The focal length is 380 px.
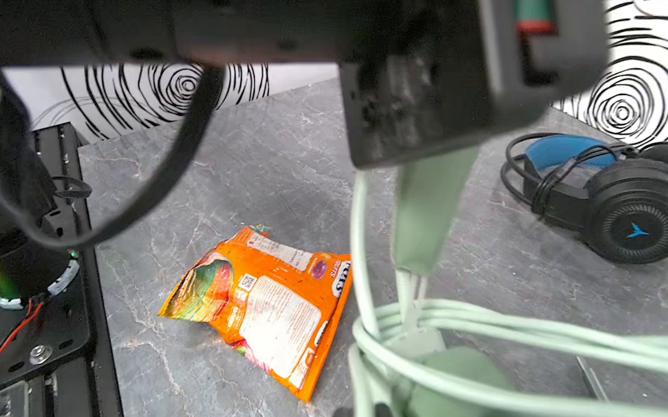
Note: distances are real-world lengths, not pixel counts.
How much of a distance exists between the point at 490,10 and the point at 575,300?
0.385 meters

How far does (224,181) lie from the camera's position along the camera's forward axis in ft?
1.664

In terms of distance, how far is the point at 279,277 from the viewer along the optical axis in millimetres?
328

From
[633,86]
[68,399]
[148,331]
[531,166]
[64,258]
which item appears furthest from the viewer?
[633,86]

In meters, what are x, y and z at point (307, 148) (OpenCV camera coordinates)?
(-0.038, -0.083, 0.557)

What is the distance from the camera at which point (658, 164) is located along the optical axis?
0.345 metres

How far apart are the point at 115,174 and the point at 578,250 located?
0.583 m

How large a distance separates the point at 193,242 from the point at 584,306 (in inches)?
16.26

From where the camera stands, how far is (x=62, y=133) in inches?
23.38

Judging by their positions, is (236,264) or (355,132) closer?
(355,132)

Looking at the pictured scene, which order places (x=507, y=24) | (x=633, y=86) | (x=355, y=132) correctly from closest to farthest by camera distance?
(x=507, y=24) → (x=355, y=132) → (x=633, y=86)

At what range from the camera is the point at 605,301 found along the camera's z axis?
35.5 cm

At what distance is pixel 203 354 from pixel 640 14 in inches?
28.13

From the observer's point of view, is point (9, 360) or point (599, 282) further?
point (599, 282)

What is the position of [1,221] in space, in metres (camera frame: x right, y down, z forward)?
(-0.257, 0.010, 0.311)

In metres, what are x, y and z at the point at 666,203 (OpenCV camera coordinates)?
(0.308, -0.004, 0.327)

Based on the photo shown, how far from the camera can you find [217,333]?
349 mm

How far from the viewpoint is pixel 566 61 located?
6.2cm

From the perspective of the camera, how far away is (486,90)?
0.060 m

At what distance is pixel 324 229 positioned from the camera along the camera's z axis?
1.441 ft

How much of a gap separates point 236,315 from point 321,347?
0.077m

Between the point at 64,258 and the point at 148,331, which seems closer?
the point at 148,331

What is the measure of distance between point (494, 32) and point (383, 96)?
1.44 inches
